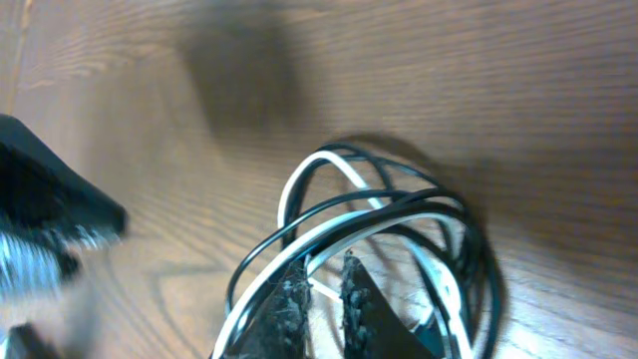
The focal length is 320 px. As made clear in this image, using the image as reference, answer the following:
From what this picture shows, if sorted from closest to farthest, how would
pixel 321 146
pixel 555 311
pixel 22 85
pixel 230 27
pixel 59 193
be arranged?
pixel 555 311 < pixel 59 193 < pixel 321 146 < pixel 230 27 < pixel 22 85

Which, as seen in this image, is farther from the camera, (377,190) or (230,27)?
(230,27)

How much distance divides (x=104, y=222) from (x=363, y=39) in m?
0.167

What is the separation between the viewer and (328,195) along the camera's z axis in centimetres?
19.1

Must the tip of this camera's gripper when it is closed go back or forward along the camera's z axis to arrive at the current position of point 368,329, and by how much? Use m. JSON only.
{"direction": "back", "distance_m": 0.036}

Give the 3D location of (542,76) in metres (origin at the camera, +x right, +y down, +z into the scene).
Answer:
(0.095, -0.043, 0.134)

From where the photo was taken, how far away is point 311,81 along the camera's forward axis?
20.8 centimetres

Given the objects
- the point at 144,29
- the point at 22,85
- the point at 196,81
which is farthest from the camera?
the point at 22,85

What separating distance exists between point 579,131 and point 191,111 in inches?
10.65

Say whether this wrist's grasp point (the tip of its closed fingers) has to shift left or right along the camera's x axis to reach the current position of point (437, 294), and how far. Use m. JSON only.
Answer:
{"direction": "right", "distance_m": 0.053}

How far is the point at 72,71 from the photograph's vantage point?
498 mm

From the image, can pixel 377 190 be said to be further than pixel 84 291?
No

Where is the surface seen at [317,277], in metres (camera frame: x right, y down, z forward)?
(0.001, 0.058, 0.189)

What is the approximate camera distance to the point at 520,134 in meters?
0.136

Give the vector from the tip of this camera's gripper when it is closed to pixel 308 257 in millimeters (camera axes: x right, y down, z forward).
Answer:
(-2, -8, 16)

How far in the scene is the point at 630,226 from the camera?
0.113m

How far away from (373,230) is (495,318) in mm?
67

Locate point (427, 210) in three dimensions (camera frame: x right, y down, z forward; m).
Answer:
(0.045, 0.013, 0.132)

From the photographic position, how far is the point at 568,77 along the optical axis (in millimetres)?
129

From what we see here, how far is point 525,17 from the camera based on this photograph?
140 millimetres

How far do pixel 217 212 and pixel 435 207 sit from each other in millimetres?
170

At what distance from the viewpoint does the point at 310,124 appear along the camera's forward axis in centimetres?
20.5

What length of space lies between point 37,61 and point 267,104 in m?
0.670

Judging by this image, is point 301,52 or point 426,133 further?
point 301,52

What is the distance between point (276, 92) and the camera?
0.226 metres

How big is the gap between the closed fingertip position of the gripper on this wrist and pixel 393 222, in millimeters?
45

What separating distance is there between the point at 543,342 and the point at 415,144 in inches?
3.84
